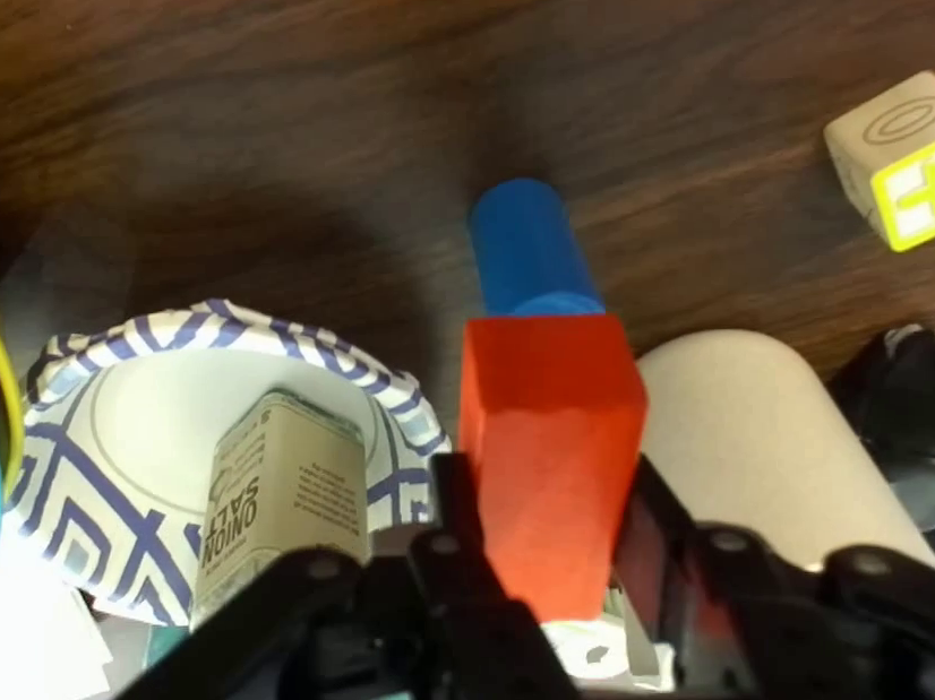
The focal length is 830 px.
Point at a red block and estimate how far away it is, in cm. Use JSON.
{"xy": [551, 402], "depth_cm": 13.9}
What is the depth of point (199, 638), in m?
0.104
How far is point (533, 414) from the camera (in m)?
0.137
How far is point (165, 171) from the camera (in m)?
0.237
